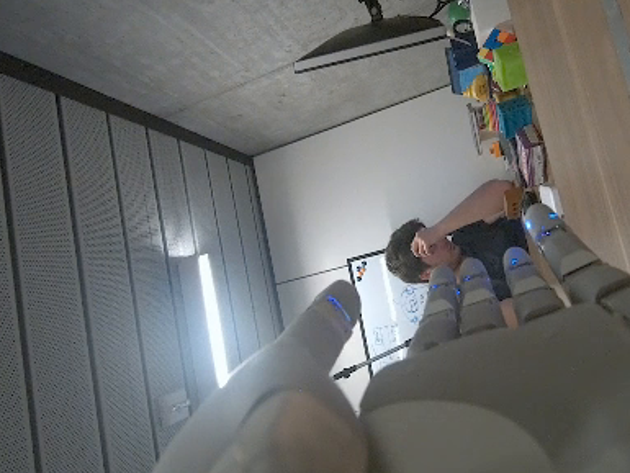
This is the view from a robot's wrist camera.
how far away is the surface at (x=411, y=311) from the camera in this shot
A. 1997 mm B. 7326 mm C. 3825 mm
A.
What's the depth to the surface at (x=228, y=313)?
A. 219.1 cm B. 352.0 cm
A.
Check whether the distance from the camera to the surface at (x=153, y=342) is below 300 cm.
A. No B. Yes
B.
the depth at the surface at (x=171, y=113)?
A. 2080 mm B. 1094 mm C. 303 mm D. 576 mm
A.
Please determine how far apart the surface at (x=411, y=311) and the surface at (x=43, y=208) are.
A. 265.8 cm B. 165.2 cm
B.
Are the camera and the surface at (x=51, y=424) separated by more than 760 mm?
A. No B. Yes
B.
